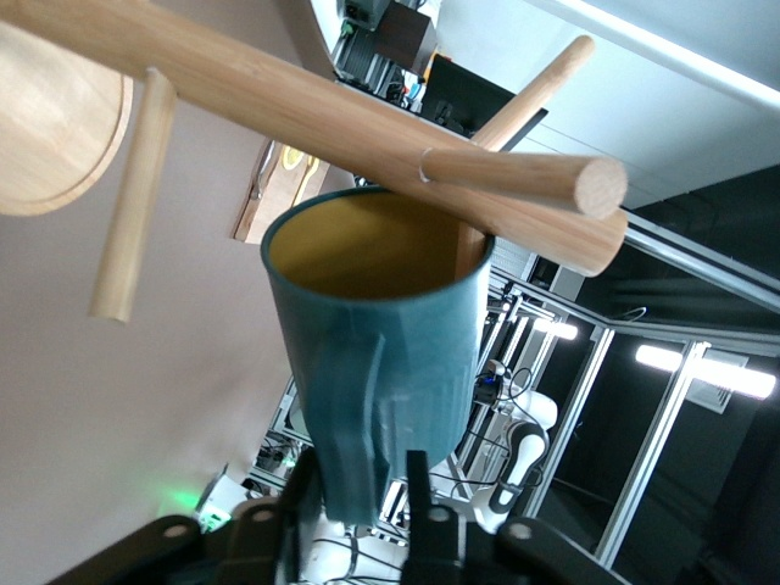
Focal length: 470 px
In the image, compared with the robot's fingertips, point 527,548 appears lower.
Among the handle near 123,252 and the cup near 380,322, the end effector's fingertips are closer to the cup.
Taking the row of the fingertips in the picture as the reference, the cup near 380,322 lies above it.
